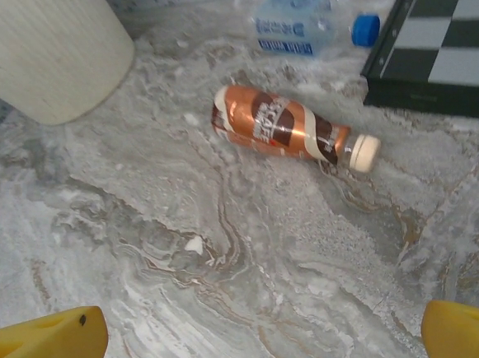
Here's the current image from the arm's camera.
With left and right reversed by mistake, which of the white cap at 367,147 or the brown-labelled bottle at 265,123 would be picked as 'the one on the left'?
The white cap.
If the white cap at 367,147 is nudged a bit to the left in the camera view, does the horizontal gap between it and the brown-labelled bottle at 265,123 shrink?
Yes.
